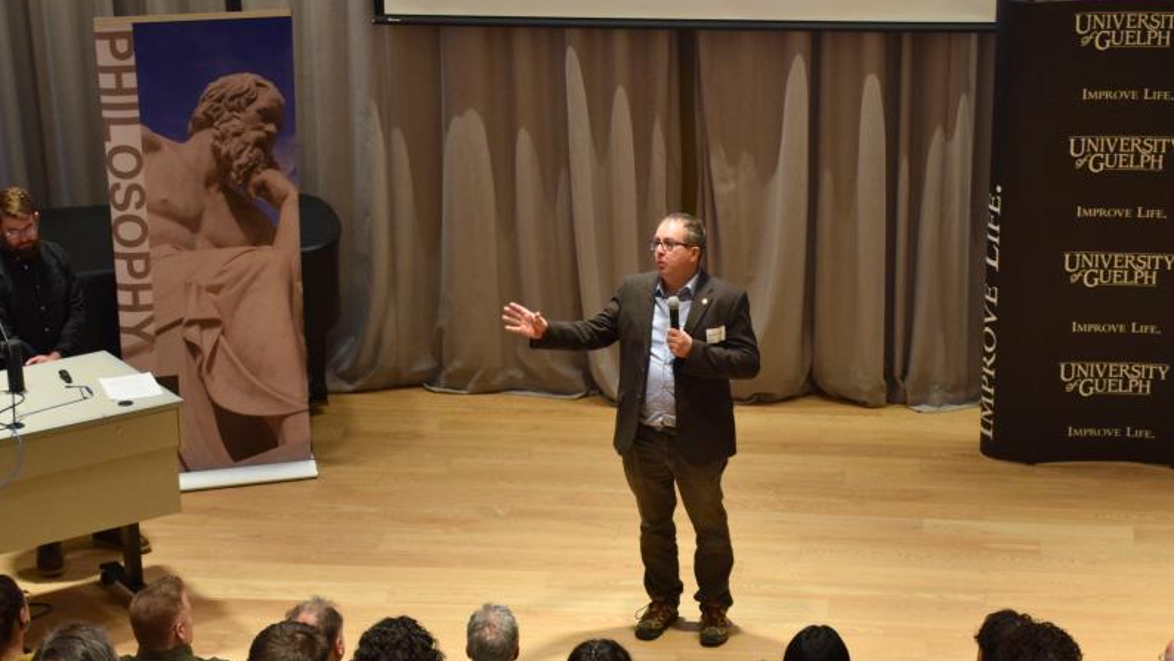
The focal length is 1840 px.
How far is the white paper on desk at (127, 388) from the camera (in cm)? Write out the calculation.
Opposite edges: (103, 393), (162, 385)
Physical size ≈ 21.1 cm
Size in the image = √((162 - 103)² + (393 - 385)²) = 60 px
Depth = focal length × physical size / size in the image = 1840 × 21.1 / 60 = 647.1 cm
